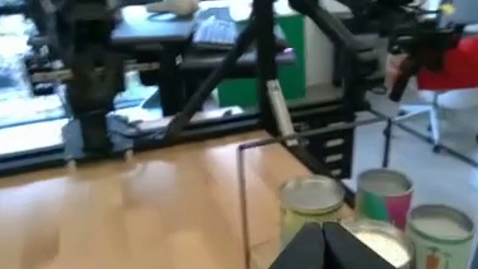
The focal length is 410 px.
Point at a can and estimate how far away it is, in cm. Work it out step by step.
Location: (382, 200)
Edges: (358, 190), (410, 202)
Size in pixels = √((410 − 358)² + (202 − 190)²) = 53 px
True size ≈ 5.8 cm
Depth = focal length × true size ÷ size in pixels = 410 × 5.8 ÷ 53 = 44.9 cm
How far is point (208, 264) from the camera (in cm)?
54.0
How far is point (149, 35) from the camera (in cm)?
118.5
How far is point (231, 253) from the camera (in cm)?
56.1
